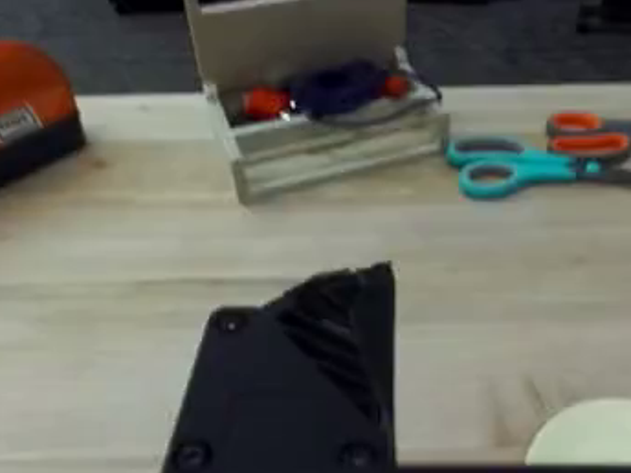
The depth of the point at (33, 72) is 23.2 inches.
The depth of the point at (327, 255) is 19.0 inches.
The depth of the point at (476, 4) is 121.4 inches.
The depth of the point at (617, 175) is 20.2 inches.
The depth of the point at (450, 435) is 14.2 inches.
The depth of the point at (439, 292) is 17.5 inches.
